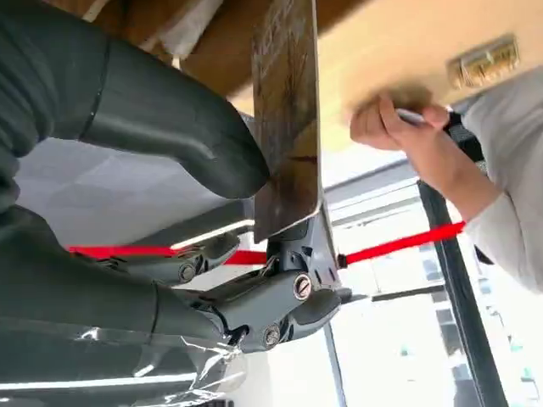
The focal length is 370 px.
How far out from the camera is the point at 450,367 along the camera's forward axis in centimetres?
324.6

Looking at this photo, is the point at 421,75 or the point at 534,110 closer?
the point at 421,75

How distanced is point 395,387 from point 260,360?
57.33 inches

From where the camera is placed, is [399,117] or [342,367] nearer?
[399,117]

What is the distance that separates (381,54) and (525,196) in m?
0.504

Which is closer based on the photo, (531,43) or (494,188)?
(531,43)

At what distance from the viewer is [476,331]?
3.006 metres

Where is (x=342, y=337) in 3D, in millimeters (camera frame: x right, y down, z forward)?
(754, 1423, 3882)

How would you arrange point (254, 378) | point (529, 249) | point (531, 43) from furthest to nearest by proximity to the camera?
point (254, 378)
point (529, 249)
point (531, 43)

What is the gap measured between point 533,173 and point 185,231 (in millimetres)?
3469

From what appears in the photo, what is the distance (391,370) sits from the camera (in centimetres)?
355.2

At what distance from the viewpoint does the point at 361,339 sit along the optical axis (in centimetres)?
376.4

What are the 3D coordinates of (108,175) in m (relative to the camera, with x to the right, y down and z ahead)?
(-1.091, -0.190, 2.454)

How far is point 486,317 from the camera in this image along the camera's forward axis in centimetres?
304.3

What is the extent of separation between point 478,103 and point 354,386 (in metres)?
3.617

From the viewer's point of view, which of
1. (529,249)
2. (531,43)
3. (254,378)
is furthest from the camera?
(254,378)

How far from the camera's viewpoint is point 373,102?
1.647 ft

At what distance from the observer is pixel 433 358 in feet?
10.972

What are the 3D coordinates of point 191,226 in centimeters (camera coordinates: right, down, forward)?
(-82.8, 24.1, 380.3)

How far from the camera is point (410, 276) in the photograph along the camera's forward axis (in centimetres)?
355.9

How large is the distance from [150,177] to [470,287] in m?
2.748

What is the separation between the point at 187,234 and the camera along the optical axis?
3.831 metres

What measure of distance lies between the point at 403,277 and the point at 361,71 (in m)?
3.507
